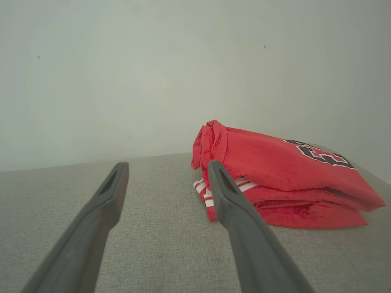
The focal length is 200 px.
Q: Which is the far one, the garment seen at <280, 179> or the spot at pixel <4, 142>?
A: That's the spot at pixel <4, 142>.
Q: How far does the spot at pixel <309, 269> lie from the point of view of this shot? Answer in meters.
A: Close to 0.193 m.
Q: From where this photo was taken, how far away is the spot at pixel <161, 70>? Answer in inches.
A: About 21.1 in.
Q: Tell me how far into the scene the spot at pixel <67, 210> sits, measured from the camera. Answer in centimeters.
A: 27.0 cm.
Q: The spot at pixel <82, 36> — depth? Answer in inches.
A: It's roughly 19.2 in from the lens.
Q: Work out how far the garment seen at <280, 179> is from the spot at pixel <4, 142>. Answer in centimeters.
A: 74.7 cm or so.
